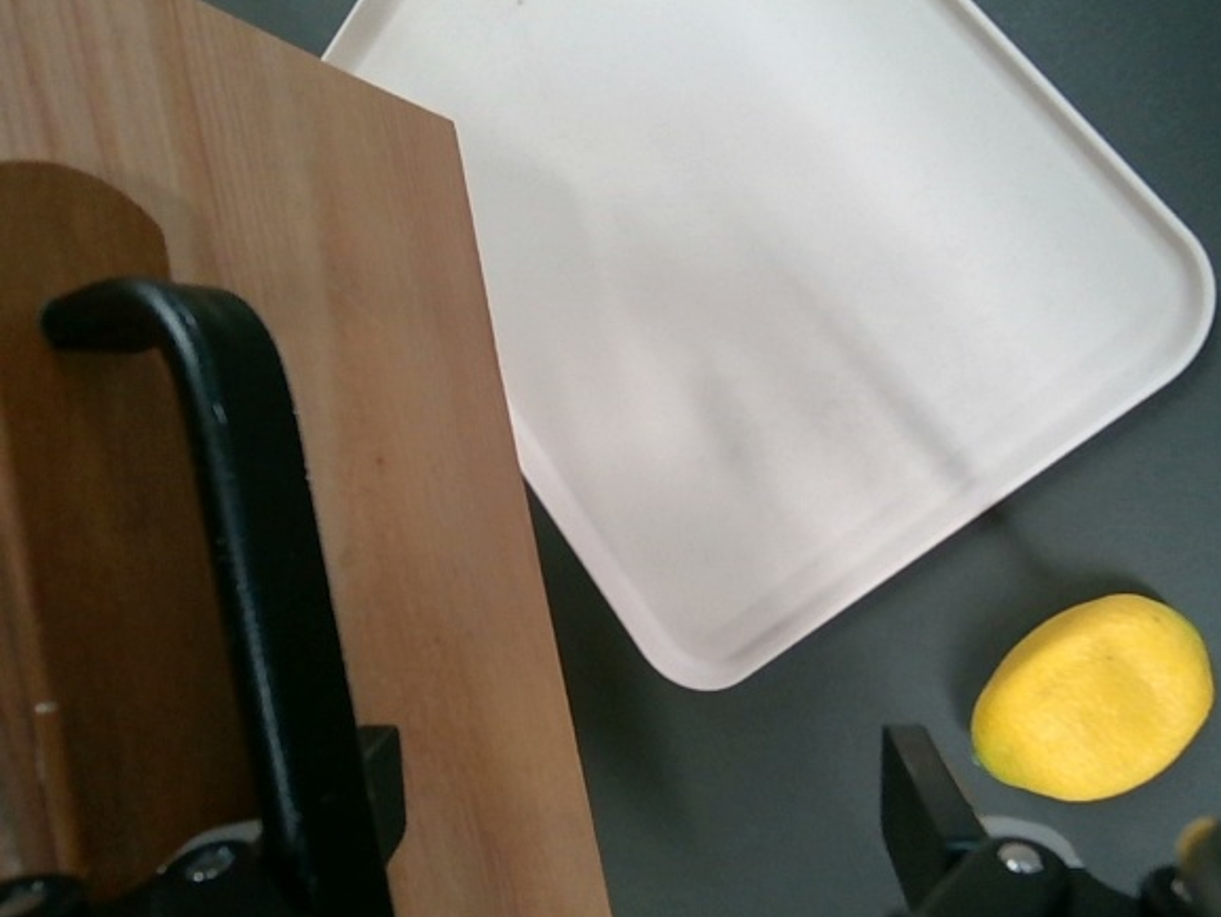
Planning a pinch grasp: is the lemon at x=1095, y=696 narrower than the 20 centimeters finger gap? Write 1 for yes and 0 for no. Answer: 1
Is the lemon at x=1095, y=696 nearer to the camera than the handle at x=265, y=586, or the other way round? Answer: handle
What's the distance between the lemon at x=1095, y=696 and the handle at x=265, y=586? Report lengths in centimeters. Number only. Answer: 25.6
